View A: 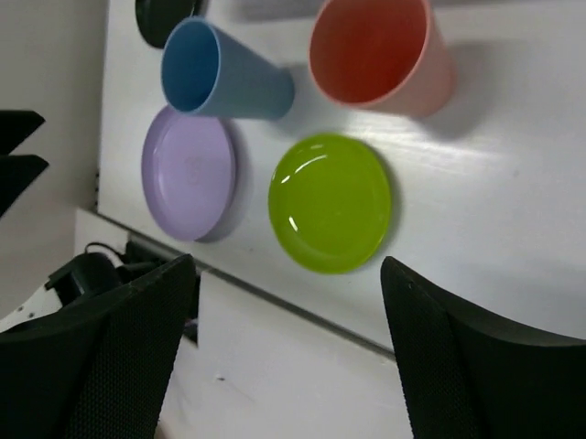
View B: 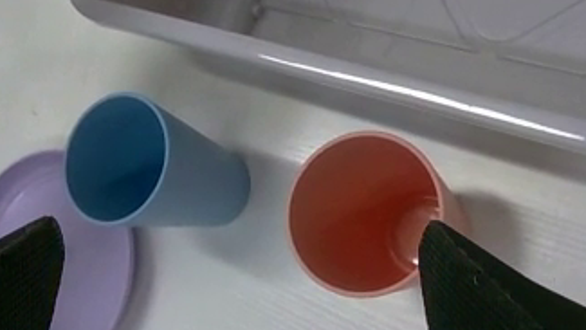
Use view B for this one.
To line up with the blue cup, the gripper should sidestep left.
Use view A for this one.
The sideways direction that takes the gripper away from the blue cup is right.
